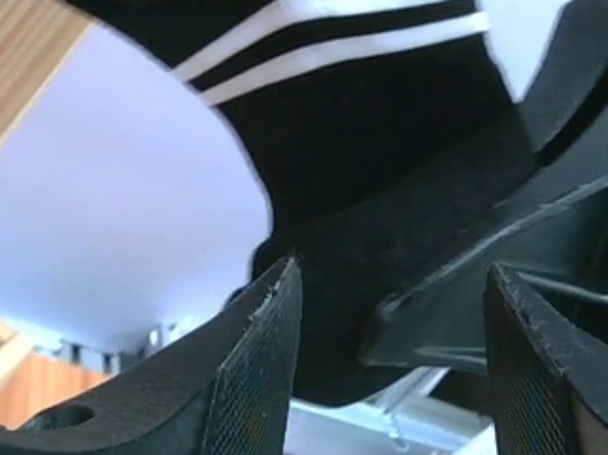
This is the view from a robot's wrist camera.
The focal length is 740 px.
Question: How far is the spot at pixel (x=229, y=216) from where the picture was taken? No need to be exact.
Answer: 688 mm

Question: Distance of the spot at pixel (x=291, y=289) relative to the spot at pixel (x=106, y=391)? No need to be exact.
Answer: 56 mm

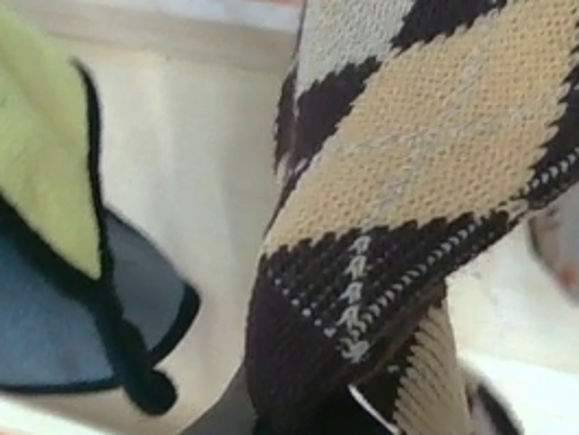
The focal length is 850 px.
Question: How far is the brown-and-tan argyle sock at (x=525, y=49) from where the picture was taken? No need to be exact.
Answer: 82 mm

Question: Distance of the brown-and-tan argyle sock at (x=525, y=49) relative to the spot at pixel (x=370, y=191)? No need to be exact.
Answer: 22 mm

